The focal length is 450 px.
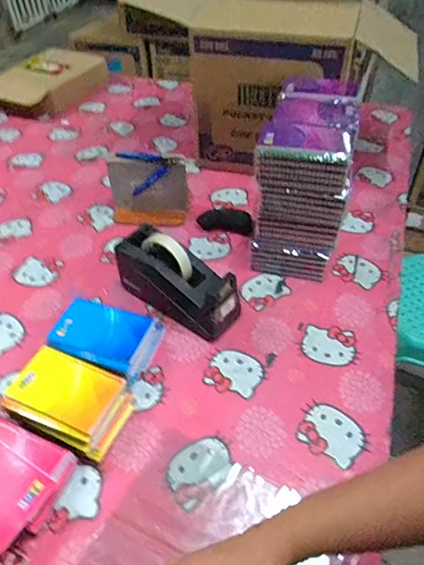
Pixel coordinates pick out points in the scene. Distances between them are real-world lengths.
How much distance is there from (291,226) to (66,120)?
2.647ft

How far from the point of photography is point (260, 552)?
34.1 centimetres

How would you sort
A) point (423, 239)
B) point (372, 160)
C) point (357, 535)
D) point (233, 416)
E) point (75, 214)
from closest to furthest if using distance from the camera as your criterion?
point (357, 535)
point (233, 416)
point (75, 214)
point (372, 160)
point (423, 239)

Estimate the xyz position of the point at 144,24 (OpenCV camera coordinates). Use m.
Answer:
(-0.317, -1.206, 2.103)

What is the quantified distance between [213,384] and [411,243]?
184.3 cm

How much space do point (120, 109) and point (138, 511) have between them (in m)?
1.106

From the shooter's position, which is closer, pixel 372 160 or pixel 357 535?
pixel 357 535

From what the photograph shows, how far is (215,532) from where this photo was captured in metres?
0.503

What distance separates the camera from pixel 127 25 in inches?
83.98

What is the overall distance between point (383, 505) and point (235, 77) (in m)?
0.789

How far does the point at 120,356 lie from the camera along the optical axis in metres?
0.613

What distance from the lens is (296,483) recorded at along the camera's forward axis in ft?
1.770

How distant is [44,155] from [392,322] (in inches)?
34.44

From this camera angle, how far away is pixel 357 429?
1.916ft

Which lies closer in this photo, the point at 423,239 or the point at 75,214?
the point at 75,214

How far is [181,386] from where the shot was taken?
63.2cm

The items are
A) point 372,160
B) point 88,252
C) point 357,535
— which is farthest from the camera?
point 372,160

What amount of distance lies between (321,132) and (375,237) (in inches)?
9.89

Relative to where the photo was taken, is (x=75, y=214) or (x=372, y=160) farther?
(x=372, y=160)

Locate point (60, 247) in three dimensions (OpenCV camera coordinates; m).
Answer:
(-0.291, -0.067, 0.863)

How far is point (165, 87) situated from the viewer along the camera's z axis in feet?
4.666

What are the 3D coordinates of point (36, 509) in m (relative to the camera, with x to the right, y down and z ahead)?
(-0.189, 0.244, 0.484)

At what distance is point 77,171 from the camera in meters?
1.036
